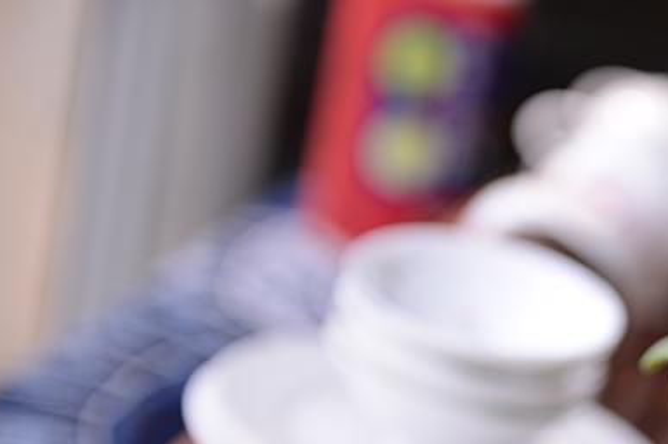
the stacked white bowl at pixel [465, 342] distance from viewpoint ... 653 millimetres
